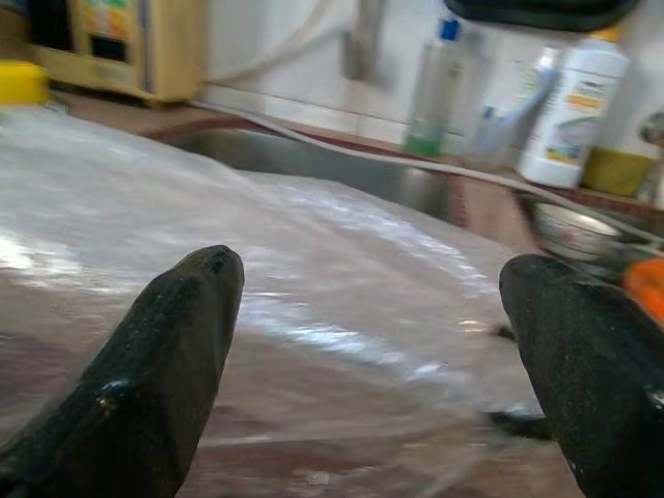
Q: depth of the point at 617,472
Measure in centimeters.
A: 6.3 cm
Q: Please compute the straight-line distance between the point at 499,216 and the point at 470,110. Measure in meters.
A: 0.280 m
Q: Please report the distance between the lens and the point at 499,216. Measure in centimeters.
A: 46.6 cm
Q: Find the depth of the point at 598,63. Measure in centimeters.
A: 54.4 cm
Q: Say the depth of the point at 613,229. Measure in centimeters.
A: 54.8 cm
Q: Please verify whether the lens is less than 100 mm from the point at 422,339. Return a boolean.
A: False
